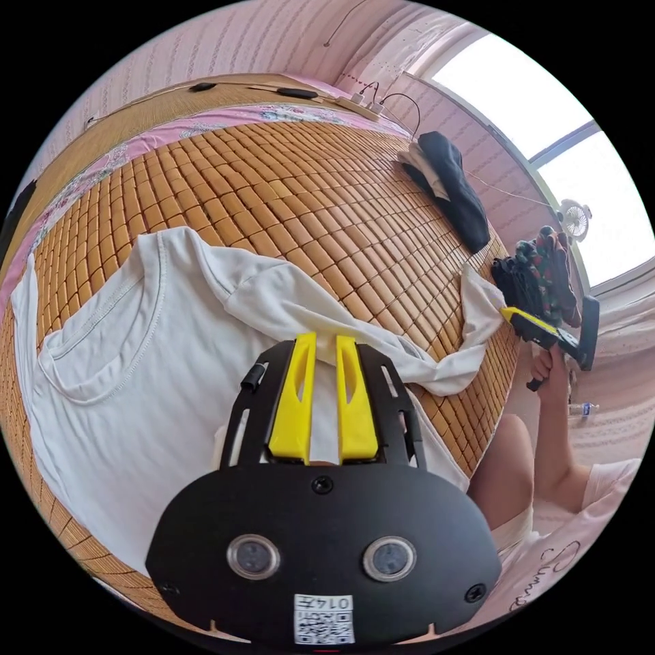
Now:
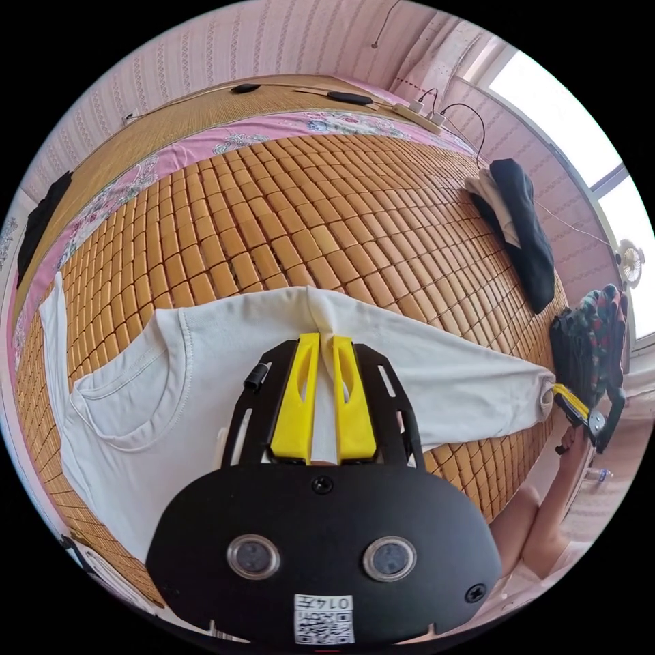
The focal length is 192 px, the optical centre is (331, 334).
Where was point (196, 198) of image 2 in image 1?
[170, 167]
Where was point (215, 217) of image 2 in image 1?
[188, 179]
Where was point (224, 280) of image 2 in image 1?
[199, 217]
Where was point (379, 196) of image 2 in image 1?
[323, 163]
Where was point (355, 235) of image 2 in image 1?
[304, 186]
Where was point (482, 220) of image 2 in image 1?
[413, 182]
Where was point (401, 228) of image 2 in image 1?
[342, 183]
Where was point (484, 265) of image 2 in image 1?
[417, 213]
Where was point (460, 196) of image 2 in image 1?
[393, 166]
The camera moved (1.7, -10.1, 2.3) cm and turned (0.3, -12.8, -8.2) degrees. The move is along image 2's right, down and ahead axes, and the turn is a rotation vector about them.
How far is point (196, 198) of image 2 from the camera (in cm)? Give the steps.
In image 1: (170, 167)
Lens distortion: too large to triangulate
Depth by eye: about 18.7 cm
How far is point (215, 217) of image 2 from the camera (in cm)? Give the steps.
In image 1: (188, 179)
Lens distortion: too large to triangulate
Depth by eye: about 18.8 cm
